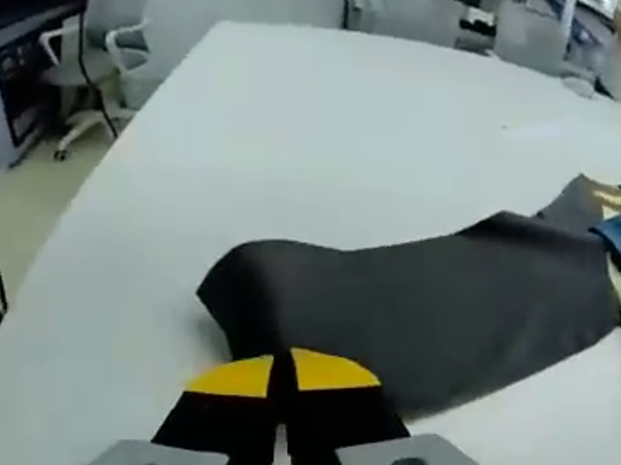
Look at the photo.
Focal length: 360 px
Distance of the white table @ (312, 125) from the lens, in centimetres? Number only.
37.5
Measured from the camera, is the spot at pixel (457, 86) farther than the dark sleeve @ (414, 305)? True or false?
True.
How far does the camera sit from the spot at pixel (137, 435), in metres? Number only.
0.131
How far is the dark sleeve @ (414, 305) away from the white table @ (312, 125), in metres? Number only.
0.243
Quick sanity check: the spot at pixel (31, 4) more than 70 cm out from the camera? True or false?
True.
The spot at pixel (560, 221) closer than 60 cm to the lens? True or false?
True.
